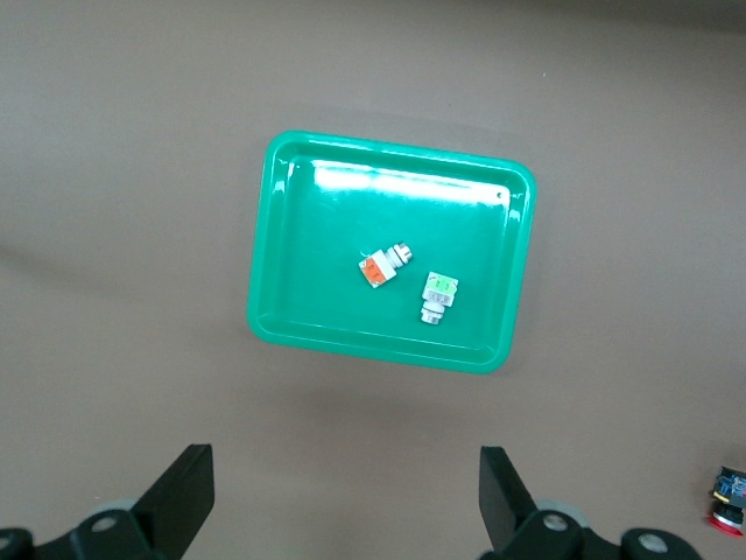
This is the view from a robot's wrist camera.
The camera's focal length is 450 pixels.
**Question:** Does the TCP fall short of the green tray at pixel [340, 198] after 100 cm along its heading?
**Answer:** no

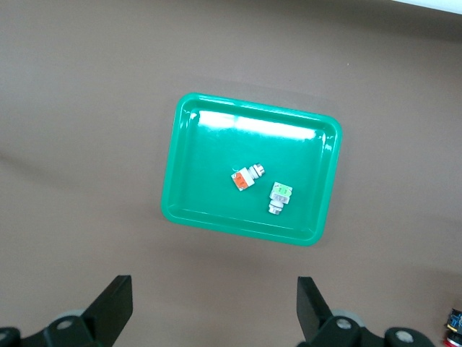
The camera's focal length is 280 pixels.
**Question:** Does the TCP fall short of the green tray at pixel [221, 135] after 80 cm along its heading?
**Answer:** no

